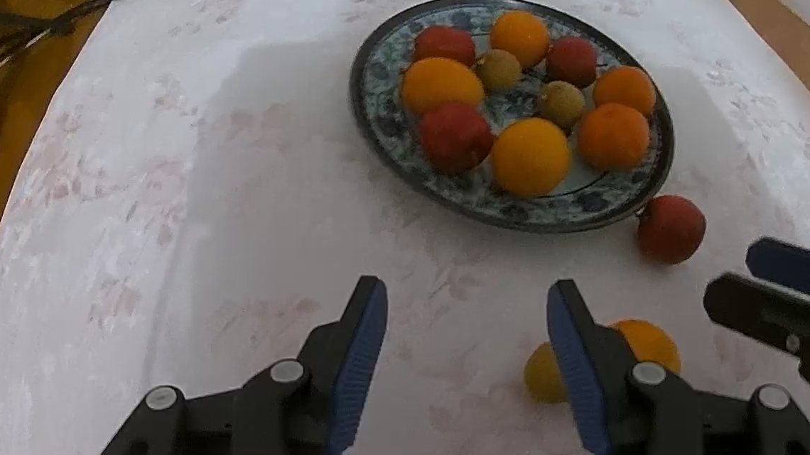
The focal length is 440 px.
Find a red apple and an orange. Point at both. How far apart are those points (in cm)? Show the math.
Red apple: at (673, 228), depth ≈ 17.6 cm
Orange: at (614, 135), depth ≈ 19.5 cm
Gap in the image plane ≈ 4.8 cm
Depth gap = 19.5 - 17.6 = 1.9 cm
Distance = √(gap in the image plane² + depth gap²) = √(4.8² + 1.9²) = 5.2 cm
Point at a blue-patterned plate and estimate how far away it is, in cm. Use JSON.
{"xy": [590, 199], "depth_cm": 19.8}
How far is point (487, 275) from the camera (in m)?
0.177
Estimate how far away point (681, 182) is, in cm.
22.6
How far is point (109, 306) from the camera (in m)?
0.136
